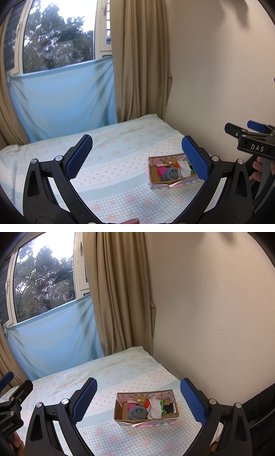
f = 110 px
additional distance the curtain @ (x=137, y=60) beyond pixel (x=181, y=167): 15 in
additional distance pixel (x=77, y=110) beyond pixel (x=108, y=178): 16 in
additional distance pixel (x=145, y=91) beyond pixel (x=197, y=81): 10 in
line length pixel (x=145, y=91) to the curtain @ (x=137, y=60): 12 in
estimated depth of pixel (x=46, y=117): 30 in
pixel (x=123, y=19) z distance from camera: 27 in
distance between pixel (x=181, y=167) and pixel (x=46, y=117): 47 in
